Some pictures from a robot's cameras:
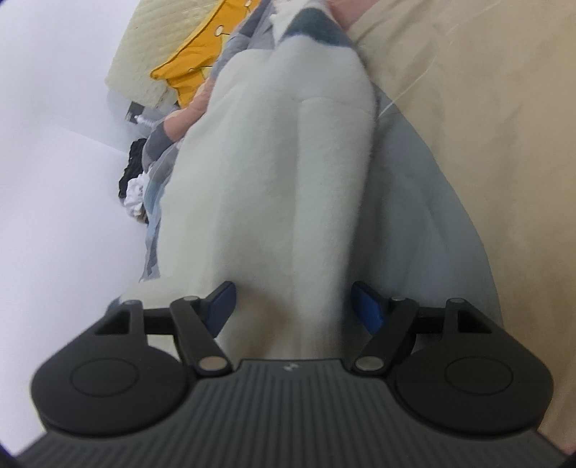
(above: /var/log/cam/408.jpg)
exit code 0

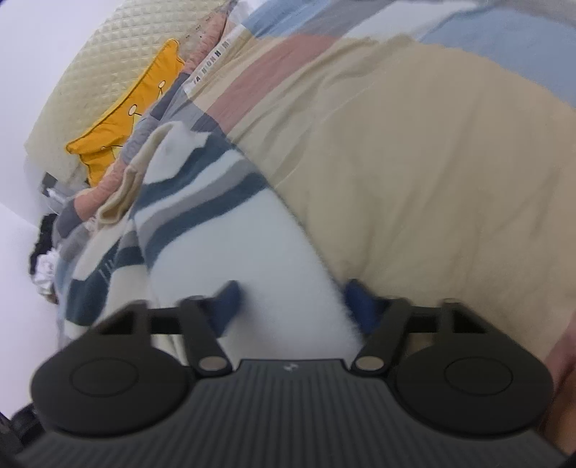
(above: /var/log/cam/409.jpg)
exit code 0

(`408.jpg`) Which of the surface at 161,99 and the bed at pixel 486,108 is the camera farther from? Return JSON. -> {"result": "surface at 161,99"}
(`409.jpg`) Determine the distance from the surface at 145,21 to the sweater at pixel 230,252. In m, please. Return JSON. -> {"result_m": 1.192}
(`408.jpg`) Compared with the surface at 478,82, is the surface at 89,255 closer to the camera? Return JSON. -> {"result": false}
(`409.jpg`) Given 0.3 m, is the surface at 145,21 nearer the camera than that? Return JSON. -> {"result": false}
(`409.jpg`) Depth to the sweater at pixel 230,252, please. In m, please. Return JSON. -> {"result_m": 0.205}
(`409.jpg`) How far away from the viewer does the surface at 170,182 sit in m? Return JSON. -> {"result_m": 0.347}
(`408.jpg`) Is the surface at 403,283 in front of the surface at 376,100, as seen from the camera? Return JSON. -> {"result": true}
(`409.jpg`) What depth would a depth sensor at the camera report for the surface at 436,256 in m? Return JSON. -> {"result_m": 0.142}
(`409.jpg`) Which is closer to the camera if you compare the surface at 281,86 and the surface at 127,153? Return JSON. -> {"result": "surface at 281,86"}
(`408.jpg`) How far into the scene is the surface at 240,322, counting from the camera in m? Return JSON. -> {"result_m": 0.130}
